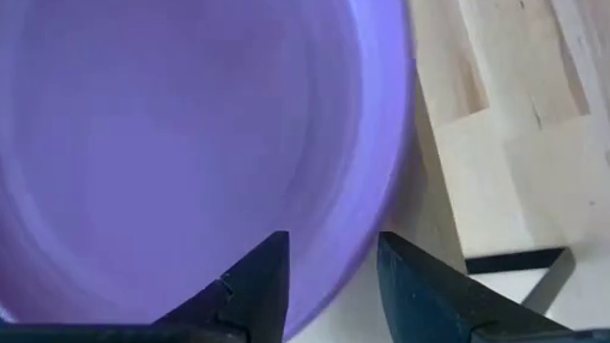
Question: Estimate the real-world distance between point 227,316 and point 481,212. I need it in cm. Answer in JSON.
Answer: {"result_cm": 22.0}

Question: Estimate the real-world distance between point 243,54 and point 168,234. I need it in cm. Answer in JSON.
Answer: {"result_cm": 7.7}

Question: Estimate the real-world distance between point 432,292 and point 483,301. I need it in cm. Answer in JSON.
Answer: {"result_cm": 0.9}

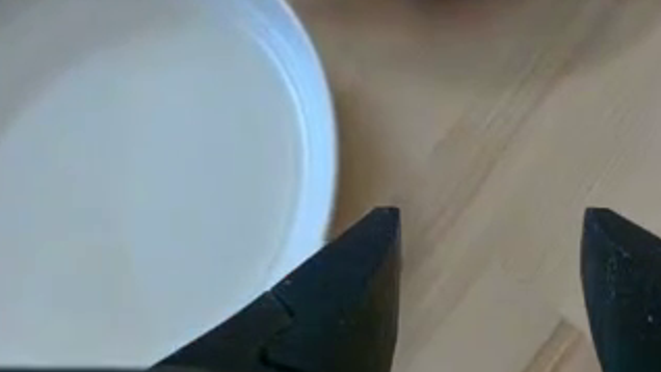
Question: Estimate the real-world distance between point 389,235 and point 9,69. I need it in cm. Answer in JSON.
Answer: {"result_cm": 26.6}

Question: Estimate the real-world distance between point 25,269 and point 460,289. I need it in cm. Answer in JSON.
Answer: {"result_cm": 18.0}

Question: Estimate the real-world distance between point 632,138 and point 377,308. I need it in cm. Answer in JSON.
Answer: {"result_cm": 19.2}

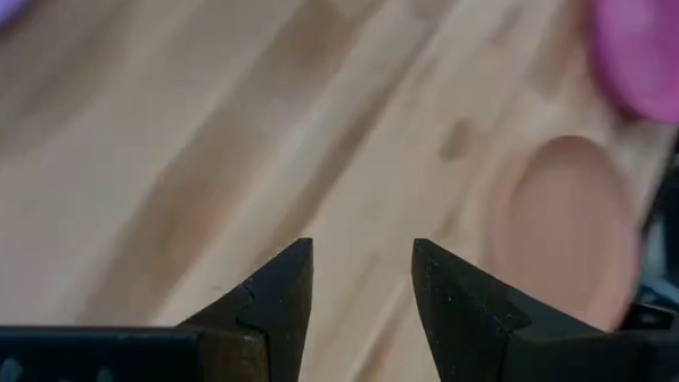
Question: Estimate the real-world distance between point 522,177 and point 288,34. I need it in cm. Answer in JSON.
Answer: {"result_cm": 22.6}

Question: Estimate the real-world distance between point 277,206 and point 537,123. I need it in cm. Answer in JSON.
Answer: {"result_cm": 25.1}

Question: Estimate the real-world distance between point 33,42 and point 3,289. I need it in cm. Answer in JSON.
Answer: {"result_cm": 11.9}

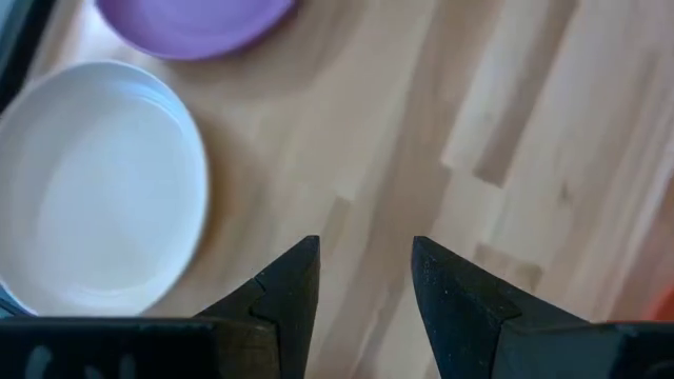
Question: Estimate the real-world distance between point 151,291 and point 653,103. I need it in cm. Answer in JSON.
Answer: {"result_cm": 35.6}

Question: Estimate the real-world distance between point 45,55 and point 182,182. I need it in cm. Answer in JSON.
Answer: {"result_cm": 18.6}

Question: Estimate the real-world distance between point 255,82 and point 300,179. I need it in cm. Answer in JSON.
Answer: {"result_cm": 8.5}

